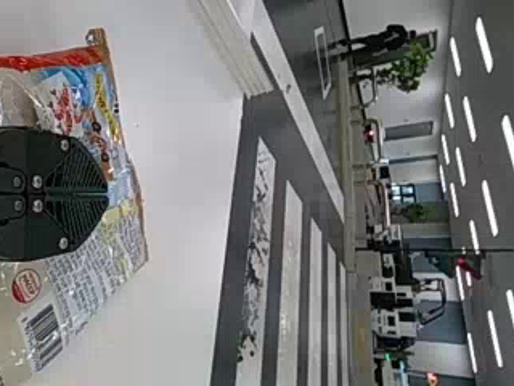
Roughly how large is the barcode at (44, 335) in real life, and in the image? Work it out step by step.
True span: about 3.3 cm
Edges: (40, 311), (50, 360)
Apparent span = sqrt((50 - 40)^2 + (360 - 311)^2) = 50 px
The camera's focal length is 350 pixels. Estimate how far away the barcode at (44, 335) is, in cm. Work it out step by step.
Depth = focal length * true span / apparent span = 350 * 3.3 / 50 = 23.1 cm
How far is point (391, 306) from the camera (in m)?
7.848
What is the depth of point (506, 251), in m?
5.499
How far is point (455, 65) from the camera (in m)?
8.787
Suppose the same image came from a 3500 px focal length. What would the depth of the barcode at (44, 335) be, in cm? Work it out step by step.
Depth = focal length * true span / apparent span = 3500 * 3.3 / 50 = 231.0 cm
